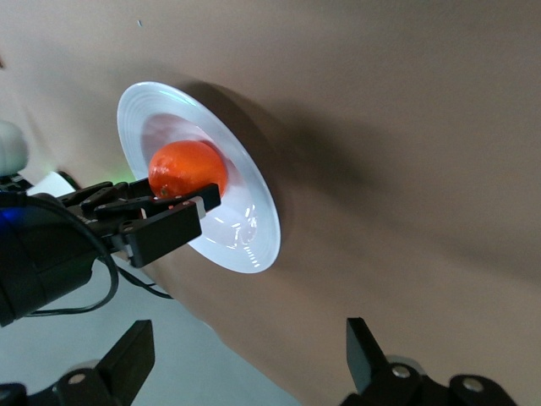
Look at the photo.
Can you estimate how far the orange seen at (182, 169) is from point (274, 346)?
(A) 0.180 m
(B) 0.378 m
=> B
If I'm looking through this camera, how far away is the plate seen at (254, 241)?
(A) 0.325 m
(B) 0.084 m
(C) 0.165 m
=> A
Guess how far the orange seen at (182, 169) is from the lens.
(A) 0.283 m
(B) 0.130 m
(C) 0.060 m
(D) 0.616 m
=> A
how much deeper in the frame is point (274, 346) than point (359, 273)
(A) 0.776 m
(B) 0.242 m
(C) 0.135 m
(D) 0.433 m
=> B
